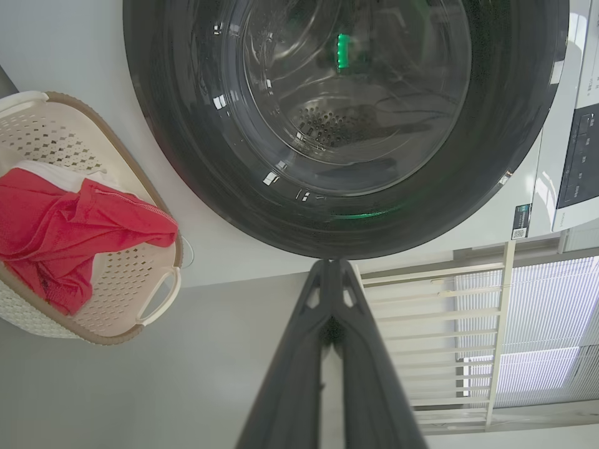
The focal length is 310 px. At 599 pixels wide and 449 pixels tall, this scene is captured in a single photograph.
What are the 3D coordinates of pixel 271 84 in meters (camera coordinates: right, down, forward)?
(-0.038, -0.192, 0.418)

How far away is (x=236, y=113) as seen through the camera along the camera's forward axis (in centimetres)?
42.2

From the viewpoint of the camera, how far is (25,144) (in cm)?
40.7

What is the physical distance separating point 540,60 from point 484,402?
250.8cm

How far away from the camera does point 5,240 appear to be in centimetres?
34.3

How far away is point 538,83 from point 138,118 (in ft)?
1.619

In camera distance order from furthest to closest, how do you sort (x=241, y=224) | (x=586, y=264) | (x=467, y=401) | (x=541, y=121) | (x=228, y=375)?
(x=467, y=401) → (x=586, y=264) → (x=228, y=375) → (x=241, y=224) → (x=541, y=121)

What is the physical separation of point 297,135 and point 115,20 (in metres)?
0.255

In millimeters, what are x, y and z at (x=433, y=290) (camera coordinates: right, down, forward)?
(738, 366, 1636)

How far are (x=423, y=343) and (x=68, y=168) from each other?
1.980 m

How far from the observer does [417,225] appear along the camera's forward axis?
40.7 cm

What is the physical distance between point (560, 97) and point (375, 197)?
25.8cm

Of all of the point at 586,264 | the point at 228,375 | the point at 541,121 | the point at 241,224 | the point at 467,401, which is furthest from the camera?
the point at 467,401

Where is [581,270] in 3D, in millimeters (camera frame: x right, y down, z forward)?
(1477, 248, 1446)

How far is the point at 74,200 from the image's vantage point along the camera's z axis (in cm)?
39.3

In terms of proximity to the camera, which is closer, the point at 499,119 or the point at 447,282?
the point at 499,119

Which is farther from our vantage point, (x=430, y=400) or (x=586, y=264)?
(x=430, y=400)

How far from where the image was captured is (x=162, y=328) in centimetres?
64.4

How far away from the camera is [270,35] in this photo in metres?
0.388

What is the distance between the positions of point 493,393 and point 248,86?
243.2 centimetres

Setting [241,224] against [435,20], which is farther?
[241,224]

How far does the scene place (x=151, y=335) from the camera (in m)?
0.613

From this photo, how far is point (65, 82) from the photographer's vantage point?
1.370 feet
